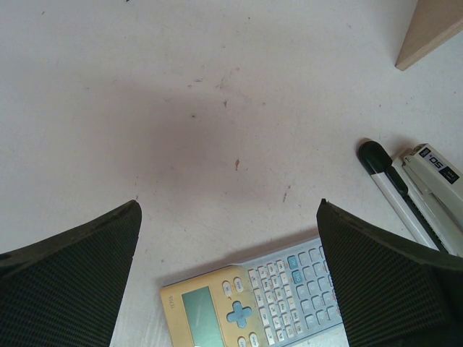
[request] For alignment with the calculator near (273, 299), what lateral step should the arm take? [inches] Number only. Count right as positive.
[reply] 1.5
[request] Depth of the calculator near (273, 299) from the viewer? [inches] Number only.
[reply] 9.5
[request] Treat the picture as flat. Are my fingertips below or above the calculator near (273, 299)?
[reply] above
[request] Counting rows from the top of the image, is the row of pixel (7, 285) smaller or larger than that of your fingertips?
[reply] larger
